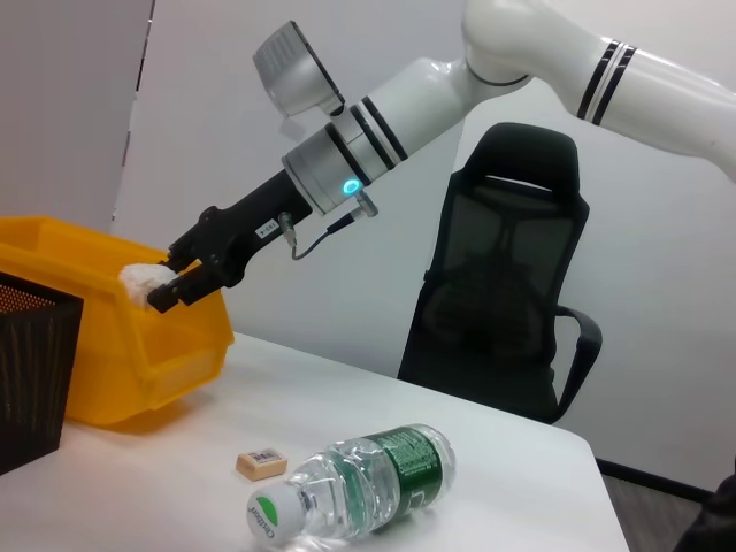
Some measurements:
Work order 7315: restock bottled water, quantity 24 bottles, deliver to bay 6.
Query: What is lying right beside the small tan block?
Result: A clear plastic bottle with a green label is lying next to it.
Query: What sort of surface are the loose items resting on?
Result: They are resting on a smooth white table.
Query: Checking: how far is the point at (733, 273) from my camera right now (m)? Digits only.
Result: 2.41
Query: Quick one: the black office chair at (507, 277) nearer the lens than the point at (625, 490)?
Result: yes
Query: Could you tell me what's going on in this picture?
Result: A white robot arm with a black gripper holds a crumpled white item by a yellow bin, above a table with a plastic bottle and a small tan block, with a black office chair behind.
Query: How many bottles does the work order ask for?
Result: 24 bottles
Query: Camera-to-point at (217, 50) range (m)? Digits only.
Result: 0.83
